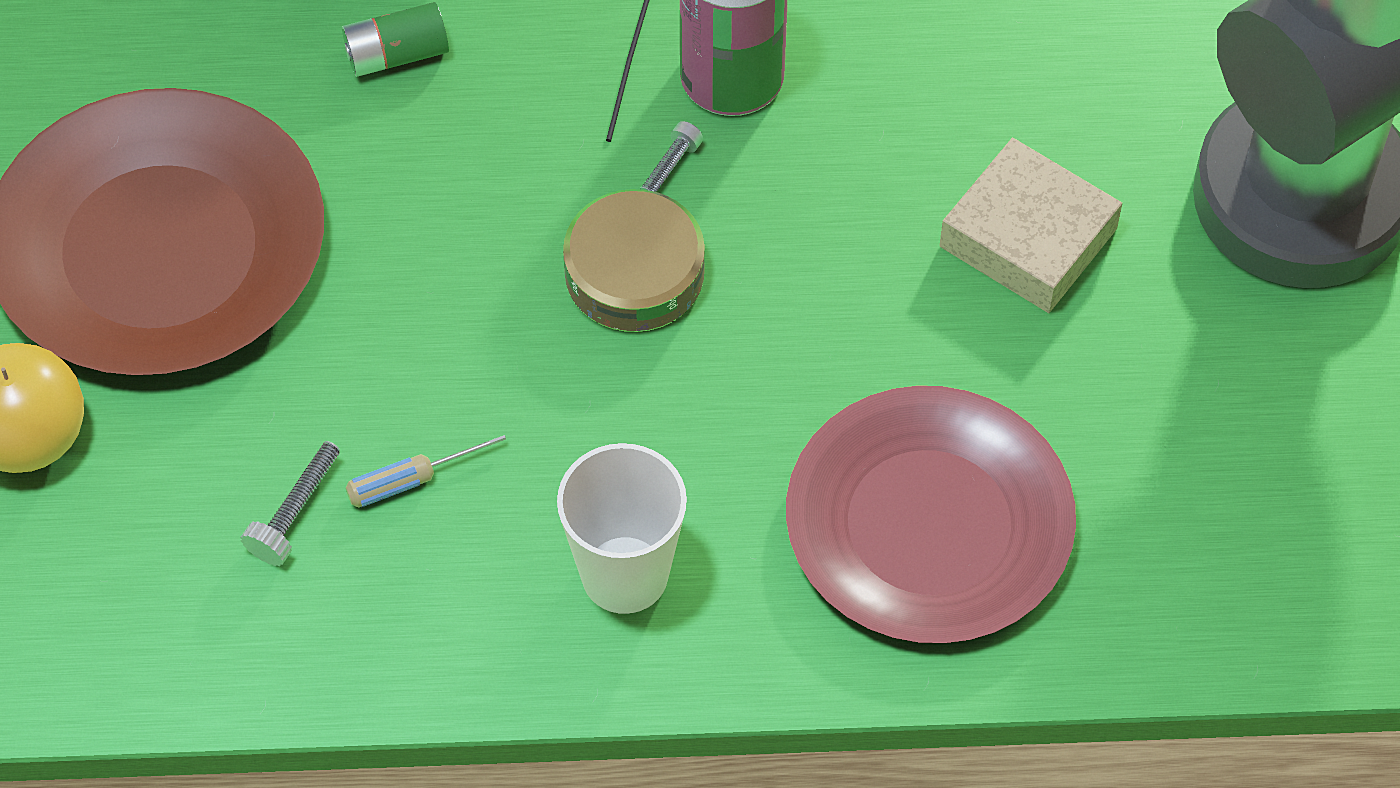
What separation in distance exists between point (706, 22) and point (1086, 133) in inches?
10.14

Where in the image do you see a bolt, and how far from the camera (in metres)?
[680, 145], 2.003 metres

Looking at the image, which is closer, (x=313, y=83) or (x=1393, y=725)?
(x=1393, y=725)

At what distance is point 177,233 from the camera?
1.982 meters

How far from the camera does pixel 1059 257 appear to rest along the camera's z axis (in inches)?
76.50

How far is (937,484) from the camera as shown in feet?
6.223

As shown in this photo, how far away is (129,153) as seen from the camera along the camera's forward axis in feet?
6.582

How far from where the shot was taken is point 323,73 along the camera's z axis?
6.713ft

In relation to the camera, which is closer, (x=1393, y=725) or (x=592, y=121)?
(x=1393, y=725)

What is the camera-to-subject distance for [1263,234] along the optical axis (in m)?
1.946

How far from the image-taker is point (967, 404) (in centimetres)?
191.0

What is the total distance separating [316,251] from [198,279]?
0.251 ft

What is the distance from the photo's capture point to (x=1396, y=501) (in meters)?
1.896

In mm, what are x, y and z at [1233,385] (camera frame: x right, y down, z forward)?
(319, -5, 1935)

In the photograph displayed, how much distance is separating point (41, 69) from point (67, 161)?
0.278ft

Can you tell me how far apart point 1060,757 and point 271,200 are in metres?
0.912

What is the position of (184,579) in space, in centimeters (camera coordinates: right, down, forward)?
(-29.8, 10.7, 187.0)

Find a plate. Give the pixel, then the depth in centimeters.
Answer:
(930,514), 188.7 centimeters
